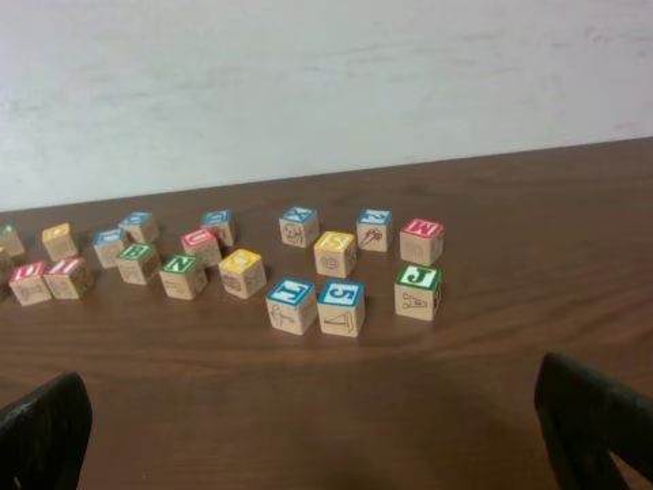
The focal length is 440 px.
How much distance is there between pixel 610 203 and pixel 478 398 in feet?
0.980

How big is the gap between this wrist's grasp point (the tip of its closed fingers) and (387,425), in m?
0.200

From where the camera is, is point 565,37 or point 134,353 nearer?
point 134,353

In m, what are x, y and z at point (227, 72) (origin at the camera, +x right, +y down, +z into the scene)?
(-0.123, -0.214, 0.540)

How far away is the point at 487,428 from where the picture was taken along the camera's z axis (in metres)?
0.266

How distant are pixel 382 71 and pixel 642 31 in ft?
0.964

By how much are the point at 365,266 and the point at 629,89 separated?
1.361 feet

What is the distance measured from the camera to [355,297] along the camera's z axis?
1.090 feet

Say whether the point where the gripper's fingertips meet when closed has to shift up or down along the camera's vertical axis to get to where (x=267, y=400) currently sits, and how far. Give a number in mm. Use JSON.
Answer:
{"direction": "down", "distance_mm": 71}

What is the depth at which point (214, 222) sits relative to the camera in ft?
1.517

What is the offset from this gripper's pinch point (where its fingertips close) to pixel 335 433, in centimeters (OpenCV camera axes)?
(1.1, 8.2, 17.8)

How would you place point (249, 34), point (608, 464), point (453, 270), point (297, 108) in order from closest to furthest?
point (608, 464), point (453, 270), point (249, 34), point (297, 108)

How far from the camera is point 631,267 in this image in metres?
0.376

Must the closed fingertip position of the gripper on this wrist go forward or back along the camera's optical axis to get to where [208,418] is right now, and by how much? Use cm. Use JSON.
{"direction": "forward", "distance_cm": 19.6}

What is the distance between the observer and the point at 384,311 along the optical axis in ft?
1.189

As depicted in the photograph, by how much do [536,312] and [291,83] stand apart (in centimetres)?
38.3

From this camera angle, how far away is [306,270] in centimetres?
42.3

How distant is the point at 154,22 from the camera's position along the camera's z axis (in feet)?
1.663

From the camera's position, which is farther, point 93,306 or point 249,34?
point 249,34

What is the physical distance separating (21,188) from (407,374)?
2.045ft

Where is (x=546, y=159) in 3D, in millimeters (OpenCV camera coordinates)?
(275, -107, 568)

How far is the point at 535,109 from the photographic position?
1.860ft

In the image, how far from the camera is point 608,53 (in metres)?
0.532

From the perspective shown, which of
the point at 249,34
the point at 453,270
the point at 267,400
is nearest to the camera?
the point at 267,400

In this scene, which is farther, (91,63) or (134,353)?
(91,63)

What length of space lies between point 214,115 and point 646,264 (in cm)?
48.9

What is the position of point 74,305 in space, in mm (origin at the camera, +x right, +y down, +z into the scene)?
(-247, 59, 416)
